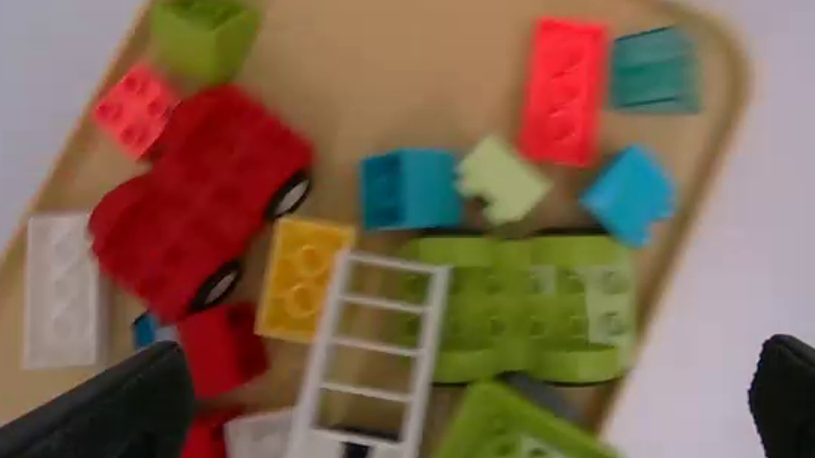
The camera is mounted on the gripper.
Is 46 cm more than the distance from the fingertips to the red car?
Yes.
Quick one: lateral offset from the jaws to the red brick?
Estimate: 4.0 cm to the right.
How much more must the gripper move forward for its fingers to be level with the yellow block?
11.6 cm in the pointing direction.
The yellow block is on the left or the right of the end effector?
left
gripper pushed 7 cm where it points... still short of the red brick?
Yes.
